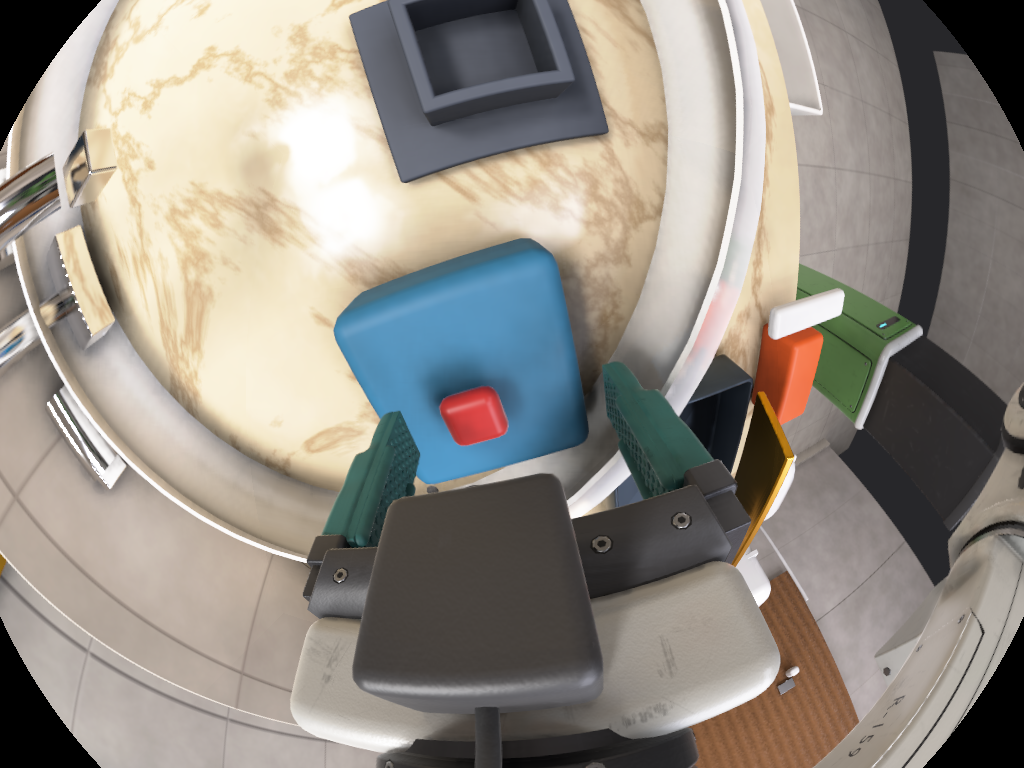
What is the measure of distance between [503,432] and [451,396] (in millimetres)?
34

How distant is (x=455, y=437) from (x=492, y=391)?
0.033m

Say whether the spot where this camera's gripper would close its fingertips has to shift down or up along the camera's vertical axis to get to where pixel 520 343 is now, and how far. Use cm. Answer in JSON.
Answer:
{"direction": "up", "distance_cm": 3.5}

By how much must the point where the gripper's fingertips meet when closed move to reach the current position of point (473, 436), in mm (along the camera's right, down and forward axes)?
(-17, 14, 19)

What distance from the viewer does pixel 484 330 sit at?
0.568ft

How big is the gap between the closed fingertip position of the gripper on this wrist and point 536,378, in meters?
0.042

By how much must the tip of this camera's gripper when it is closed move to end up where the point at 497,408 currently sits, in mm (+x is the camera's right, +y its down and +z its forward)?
(-4, -1, 13)

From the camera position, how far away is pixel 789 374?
0.237 m

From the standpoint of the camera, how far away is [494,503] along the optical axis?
51 mm

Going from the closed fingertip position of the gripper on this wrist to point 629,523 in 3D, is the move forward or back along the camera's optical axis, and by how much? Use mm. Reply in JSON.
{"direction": "back", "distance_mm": 93}

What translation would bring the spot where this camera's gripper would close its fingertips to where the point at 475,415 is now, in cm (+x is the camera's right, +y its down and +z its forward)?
(-1.5, 0.2, 1.2)

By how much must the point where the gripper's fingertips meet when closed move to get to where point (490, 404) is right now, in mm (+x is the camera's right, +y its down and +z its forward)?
(-8, -3, 10)

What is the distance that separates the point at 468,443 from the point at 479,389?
0.032 m

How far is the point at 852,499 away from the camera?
151.8cm

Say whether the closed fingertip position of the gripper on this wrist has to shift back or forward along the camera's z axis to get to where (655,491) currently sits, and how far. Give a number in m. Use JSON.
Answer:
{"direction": "back", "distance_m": 0.057}

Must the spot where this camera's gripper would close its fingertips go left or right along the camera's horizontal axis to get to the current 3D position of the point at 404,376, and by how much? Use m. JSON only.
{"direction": "left", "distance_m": 0.057}

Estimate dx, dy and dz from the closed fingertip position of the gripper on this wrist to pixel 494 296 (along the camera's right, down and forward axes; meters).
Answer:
(-0.006, -0.057, 0.006)

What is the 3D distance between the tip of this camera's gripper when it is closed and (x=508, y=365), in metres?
0.037

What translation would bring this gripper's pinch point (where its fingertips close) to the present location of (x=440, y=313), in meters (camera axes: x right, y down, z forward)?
(-0.033, -0.049, 0.007)

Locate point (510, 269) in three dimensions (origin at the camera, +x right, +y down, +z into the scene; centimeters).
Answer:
(-0.1, -5.6, 15.9)
